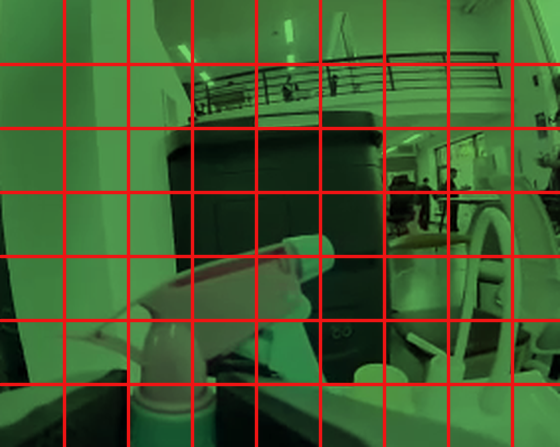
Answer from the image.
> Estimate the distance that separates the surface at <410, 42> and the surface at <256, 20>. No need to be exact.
approximately 3.0 metres
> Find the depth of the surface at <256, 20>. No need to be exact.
approximately 5.4 metres
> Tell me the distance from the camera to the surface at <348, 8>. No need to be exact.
approximately 5.4 metres
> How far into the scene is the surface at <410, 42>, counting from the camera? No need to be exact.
approximately 5.6 metres
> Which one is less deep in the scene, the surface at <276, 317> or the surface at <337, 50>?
the surface at <276, 317>
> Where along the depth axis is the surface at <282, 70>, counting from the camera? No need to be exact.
approximately 5.9 metres
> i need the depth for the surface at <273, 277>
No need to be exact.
approximately 0.1 metres
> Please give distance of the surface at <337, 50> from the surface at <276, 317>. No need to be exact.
approximately 7.2 metres
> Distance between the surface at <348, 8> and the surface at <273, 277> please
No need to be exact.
approximately 6.9 metres
